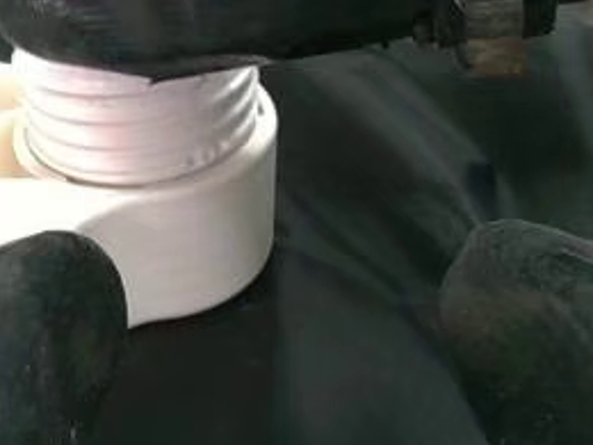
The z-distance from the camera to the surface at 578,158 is 23.6 centimeters.
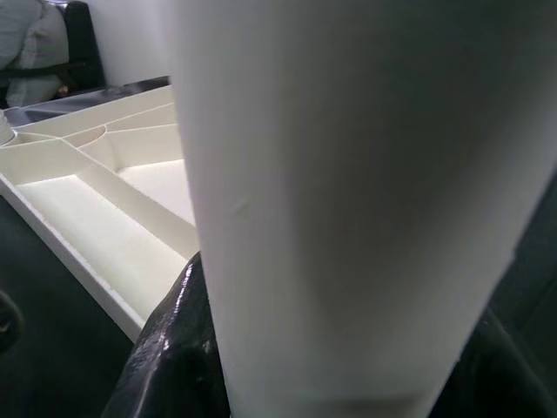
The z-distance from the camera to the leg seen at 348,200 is 5.1 centimeters.
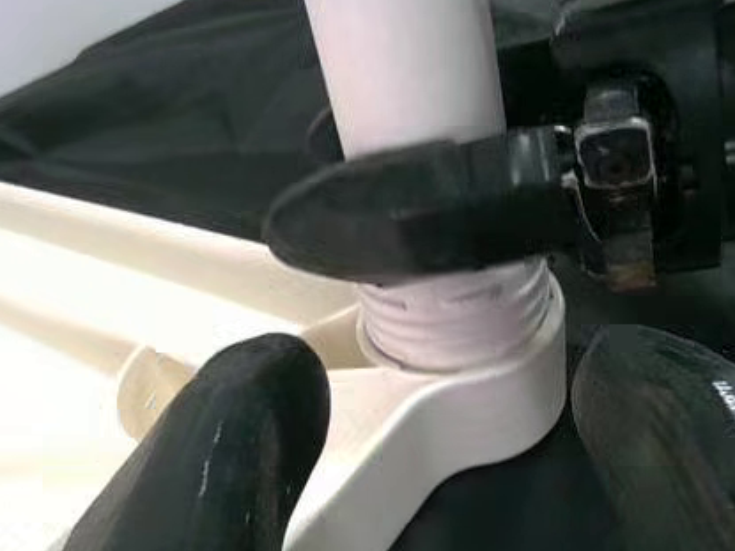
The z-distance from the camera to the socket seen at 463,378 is 16.9 centimeters.
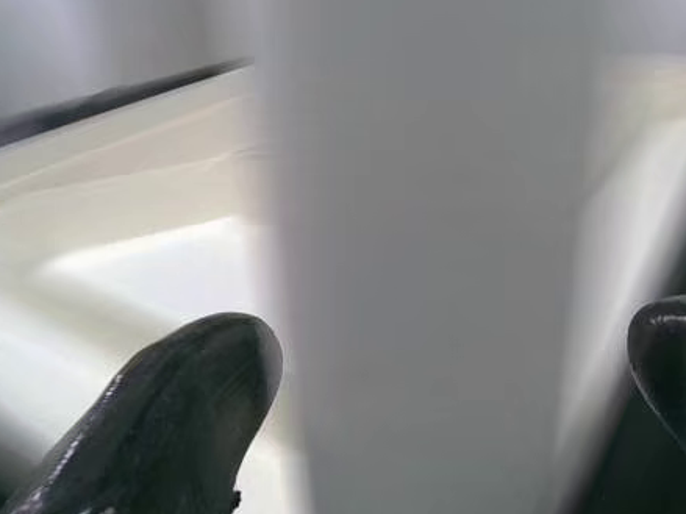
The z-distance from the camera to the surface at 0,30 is 88.5 centimeters.
